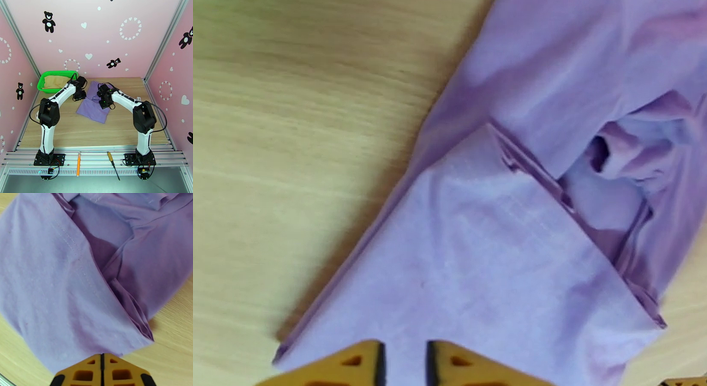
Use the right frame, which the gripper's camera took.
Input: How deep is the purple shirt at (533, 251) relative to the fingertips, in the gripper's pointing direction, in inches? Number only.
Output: 3.5
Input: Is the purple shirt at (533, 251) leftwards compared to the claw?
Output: Nope.
